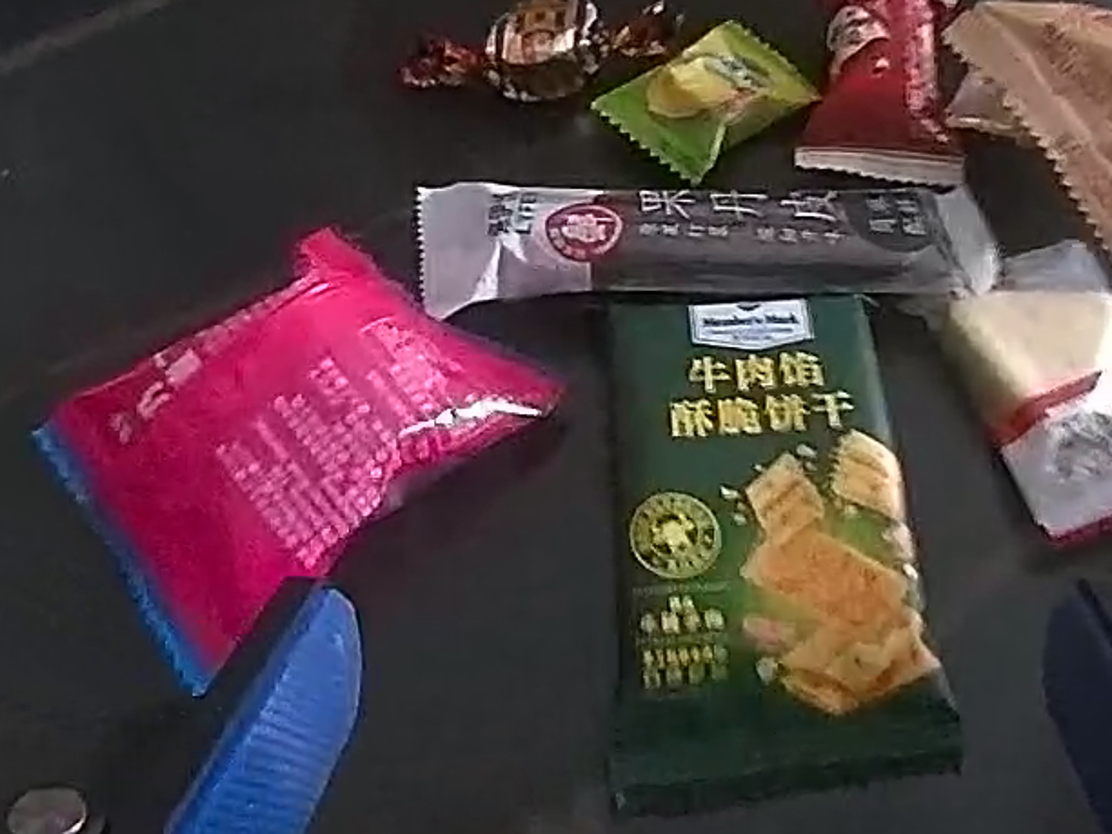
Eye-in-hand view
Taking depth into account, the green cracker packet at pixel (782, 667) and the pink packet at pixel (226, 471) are 9.1 centimetres apart.
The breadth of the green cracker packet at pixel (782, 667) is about 4.6 centimetres.
